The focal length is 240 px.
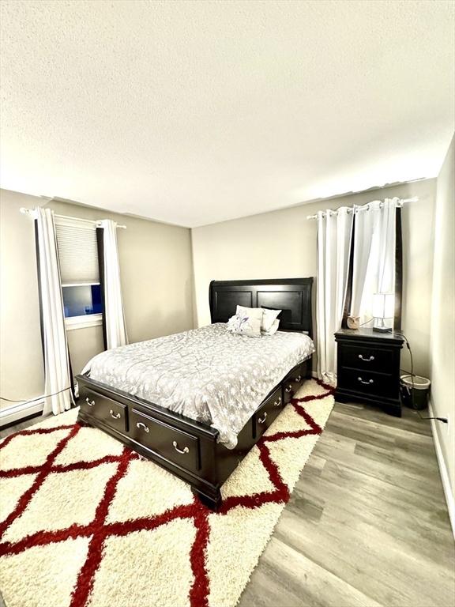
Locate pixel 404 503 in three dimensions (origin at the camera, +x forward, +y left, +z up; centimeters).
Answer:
(152, -112, -127)

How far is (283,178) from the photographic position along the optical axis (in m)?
2.47

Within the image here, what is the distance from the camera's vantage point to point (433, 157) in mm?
2102

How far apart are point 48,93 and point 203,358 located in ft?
6.76

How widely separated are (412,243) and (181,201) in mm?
2804

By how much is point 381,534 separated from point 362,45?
2.47 meters

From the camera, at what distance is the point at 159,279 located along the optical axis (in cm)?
420

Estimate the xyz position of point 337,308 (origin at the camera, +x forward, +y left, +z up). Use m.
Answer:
(3.17, -1.45, -0.07)

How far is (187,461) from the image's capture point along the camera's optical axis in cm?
166

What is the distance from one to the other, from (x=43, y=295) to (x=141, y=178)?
1.73m

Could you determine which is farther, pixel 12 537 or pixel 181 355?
pixel 181 355

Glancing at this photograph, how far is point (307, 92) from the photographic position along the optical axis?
4.38 ft

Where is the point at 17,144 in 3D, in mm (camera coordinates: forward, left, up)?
(1751, 1527, 1159)

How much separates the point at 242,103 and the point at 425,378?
10.3 feet

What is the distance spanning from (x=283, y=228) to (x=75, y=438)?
3.59 metres

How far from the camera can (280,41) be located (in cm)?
105

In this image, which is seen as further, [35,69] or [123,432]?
[123,432]

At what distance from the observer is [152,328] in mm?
4105

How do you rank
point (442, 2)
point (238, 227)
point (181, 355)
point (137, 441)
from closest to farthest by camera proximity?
point (442, 2) → point (137, 441) → point (181, 355) → point (238, 227)

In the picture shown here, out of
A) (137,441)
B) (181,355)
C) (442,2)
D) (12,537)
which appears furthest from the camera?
(181,355)

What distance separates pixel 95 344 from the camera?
3.38m

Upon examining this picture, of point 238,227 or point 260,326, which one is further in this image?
point 238,227

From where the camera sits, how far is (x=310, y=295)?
3.38m
